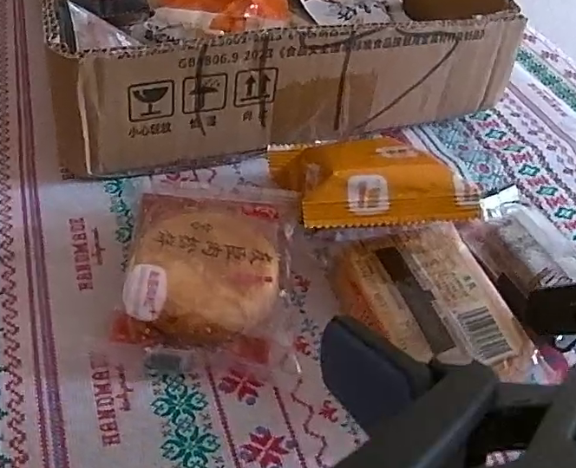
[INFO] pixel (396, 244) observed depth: 25.8 cm
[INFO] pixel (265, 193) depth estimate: 27.3 cm
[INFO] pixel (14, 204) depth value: 27.1 cm
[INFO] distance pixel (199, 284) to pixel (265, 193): 6.2 cm
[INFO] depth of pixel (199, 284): 22.6 cm
